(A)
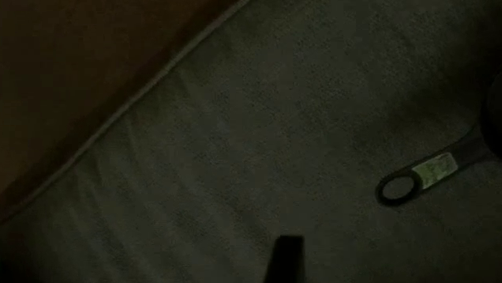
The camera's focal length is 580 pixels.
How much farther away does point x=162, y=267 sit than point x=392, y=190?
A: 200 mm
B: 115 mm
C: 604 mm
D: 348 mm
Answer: B
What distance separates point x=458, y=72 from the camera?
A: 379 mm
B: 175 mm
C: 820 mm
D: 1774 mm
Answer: A
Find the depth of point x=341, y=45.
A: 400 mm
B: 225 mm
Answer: A
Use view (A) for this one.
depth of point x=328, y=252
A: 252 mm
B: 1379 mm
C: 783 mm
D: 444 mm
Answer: D
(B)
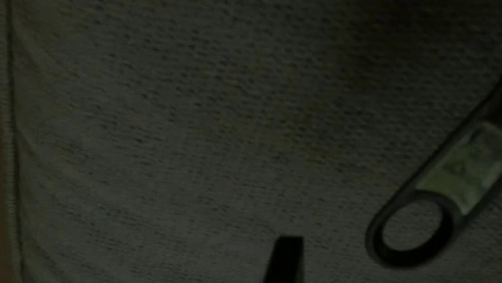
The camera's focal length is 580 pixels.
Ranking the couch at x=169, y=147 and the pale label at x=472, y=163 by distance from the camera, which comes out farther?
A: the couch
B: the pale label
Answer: A
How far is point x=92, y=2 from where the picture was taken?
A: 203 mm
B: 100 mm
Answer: A
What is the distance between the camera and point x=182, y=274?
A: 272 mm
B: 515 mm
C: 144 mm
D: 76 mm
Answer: A
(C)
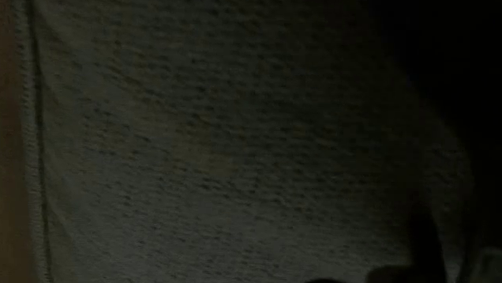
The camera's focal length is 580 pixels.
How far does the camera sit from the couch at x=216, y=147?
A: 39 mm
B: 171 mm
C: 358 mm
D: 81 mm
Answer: B
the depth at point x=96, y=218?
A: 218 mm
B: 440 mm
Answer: A
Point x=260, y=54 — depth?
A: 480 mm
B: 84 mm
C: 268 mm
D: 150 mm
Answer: D
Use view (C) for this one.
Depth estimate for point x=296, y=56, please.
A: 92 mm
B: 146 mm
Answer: B
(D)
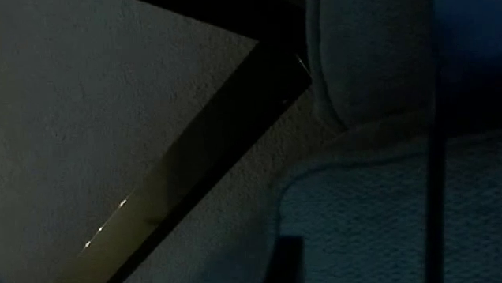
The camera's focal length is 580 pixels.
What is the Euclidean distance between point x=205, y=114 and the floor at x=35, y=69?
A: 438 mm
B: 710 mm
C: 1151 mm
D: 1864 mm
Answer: B
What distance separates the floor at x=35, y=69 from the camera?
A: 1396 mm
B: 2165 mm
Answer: A
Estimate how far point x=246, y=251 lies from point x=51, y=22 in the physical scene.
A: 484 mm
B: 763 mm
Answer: B
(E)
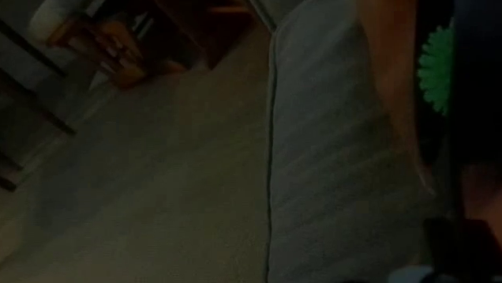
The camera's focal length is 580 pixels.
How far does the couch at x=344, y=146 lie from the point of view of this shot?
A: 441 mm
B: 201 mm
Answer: A
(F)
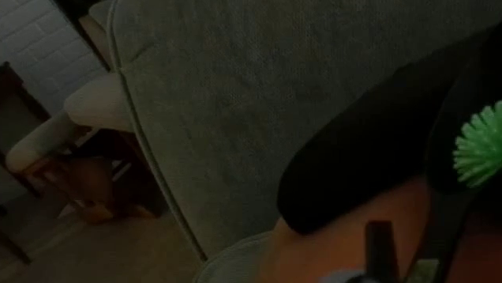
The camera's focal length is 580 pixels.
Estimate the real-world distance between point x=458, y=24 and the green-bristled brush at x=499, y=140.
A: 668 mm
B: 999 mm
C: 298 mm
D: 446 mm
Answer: C
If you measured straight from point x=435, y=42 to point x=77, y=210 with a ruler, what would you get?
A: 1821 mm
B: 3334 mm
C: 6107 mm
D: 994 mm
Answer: A
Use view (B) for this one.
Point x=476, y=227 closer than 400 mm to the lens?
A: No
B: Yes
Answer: B
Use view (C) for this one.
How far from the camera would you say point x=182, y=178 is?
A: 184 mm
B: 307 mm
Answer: A
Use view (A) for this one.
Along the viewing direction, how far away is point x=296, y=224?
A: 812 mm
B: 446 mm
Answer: B
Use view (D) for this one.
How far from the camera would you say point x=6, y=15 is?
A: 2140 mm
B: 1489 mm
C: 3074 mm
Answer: B
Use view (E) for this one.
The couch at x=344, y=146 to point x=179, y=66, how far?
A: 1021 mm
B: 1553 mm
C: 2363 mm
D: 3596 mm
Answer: B
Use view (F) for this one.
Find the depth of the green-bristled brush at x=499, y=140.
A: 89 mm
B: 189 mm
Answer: B
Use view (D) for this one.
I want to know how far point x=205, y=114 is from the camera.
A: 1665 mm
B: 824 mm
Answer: B
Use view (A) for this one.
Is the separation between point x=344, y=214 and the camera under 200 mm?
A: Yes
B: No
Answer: B
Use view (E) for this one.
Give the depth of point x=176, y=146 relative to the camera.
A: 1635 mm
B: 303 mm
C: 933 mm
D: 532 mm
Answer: A
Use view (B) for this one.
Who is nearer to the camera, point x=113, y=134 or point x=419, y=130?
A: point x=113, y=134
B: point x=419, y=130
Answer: B
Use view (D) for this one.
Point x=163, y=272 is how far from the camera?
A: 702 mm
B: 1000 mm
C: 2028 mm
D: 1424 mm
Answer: B
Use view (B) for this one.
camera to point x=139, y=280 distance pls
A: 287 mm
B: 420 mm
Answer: A
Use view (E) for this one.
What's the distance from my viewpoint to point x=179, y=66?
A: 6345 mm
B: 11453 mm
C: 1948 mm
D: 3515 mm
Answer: C
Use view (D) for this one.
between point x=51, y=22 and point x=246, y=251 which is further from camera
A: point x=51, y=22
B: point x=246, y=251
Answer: A
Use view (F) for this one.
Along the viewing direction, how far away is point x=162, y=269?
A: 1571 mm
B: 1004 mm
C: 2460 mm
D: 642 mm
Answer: A
